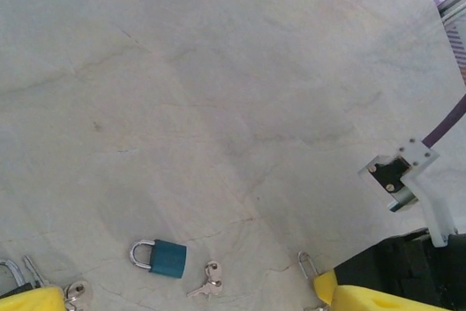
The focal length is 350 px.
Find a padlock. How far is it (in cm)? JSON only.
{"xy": [167, 261], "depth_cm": 25.1}
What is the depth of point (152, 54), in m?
0.318
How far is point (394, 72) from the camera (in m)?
0.498
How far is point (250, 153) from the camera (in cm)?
33.1
